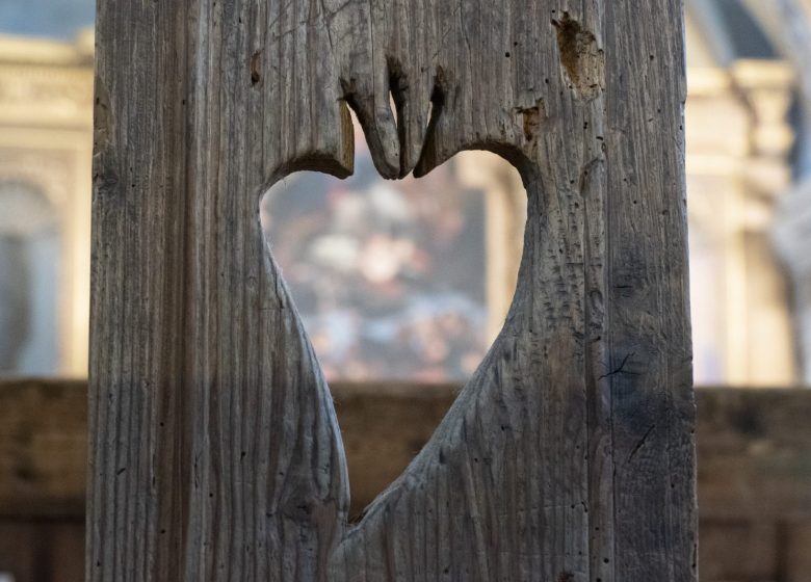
Prompt: Let me know the length of the heart-shaped cutout located at (x=397, y=289). Round it. Reply in plain English.
Response: Tip to tip, the heart-shaped cutout located at (x=397, y=289) measures about 0.12m.

Prompt: Could you tell me whether the heart-shaped cutout located at (x=397, y=289) would fit into a gap 0.04m wide? Return a boolean.
Response: False

